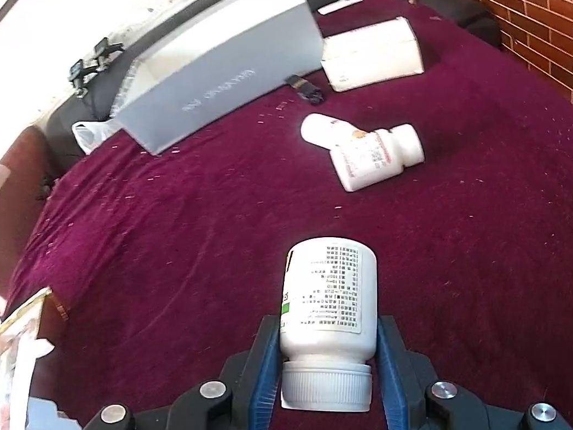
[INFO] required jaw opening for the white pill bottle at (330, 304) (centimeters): 3
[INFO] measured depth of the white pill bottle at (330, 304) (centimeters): 10
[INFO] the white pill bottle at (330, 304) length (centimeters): 6
